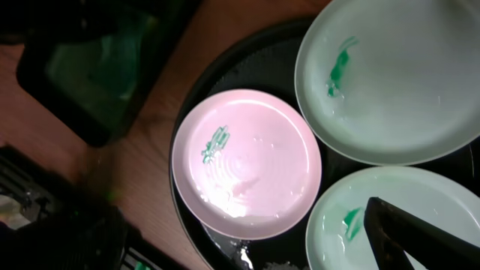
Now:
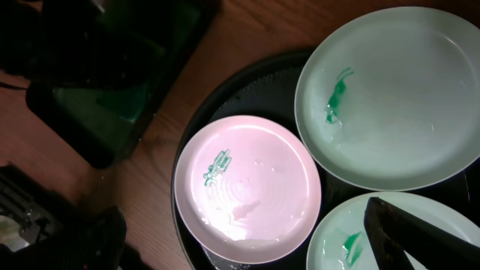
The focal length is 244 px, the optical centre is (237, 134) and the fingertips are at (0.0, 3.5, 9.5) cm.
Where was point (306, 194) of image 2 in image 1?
[306, 170]
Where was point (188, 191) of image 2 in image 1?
[186, 169]
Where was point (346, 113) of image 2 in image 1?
[348, 86]
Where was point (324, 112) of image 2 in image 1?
[325, 86]
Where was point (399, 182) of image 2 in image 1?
[401, 156]
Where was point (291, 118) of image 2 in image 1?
[291, 92]
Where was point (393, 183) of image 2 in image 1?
[395, 157]
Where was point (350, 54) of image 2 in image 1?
[355, 22]
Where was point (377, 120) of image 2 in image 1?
[381, 93]
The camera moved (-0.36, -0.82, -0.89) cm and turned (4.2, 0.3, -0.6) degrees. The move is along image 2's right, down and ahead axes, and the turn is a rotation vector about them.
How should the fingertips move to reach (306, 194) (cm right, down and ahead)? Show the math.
In image 1: (306, 170)
Lens distortion: small
With the camera's turn undone = (306, 170) rotated by (-4.2, -0.3, 0.6) degrees = (305, 189)
Parallax in y = 189 - 194 = -5 px, too small to triangulate
Depth by eye ≈ 30.1 cm
Right of the camera = (x - centre x) · depth / focal length = (306 - 237) · 30.1 / 244 = 8.5 cm
Down from the camera = (y - centre y) · depth / focal length = (194 - 134) · 30.1 / 244 = 7.4 cm
Offset = (right, down, depth) - fingertips = (8.5, 7.4, 30.1) - (0.0, 3.5, 9.5) = (8.5, 3.9, 20.6) cm
If I closed now, would that point be between the fingertips? no
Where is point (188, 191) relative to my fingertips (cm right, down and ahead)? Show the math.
In image 1: (186, 169)
Lens distortion: small
With the camera's turn undone = (186, 169) rotated by (-4.2, -0.3, 0.6) degrees = (184, 187)
Parallax in x = 184 - 188 = -4 px, too small to triangulate
Depth by eye ≈ 33.8 cm
Right of the camera = (x - centre x) · depth / focal length = (188 - 237) · 33.8 / 244 = -6.8 cm
Down from the camera = (y - centre y) · depth / focal length = (191 - 134) · 33.8 / 244 = 7.9 cm
Offset = (right, down, depth) - fingertips = (-6.8, 7.9, 33.8) - (0.0, 3.5, 9.5) = (-6.8, 4.4, 24.3) cm
If I closed now, would that point be between the fingertips? no
